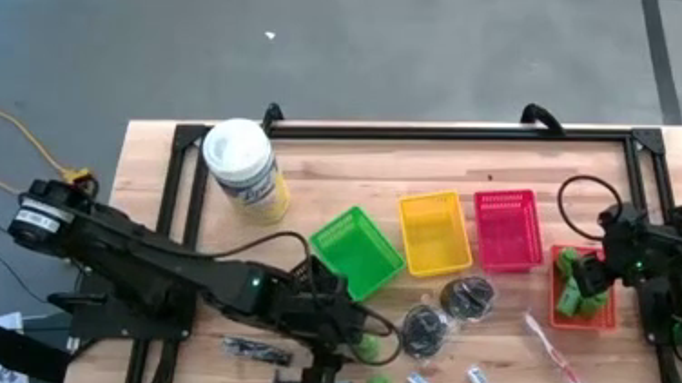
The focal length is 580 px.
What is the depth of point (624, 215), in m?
0.824
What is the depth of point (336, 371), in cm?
85.2
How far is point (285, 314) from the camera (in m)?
0.767
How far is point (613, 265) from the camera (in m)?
0.826
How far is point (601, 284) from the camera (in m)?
0.800
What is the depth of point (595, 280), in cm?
79.8
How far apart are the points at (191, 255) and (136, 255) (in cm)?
6.3
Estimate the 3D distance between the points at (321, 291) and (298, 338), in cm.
9.9
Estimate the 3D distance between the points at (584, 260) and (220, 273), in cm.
48.7
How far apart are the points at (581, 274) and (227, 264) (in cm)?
47.4
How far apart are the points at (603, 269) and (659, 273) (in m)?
0.072
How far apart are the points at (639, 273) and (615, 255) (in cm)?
9.6
